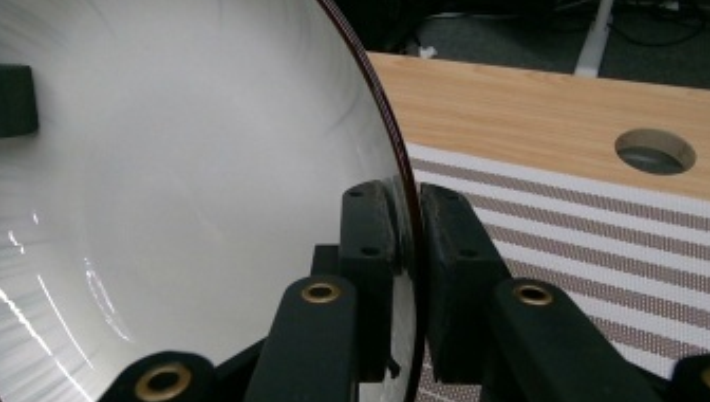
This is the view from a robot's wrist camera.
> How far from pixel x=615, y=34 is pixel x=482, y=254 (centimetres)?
187.1 cm.
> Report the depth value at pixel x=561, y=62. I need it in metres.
1.524 m.
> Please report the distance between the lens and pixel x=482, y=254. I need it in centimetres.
7.6 cm.
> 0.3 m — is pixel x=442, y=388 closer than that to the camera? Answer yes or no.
Yes.
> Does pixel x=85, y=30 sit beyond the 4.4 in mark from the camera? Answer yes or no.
Yes.
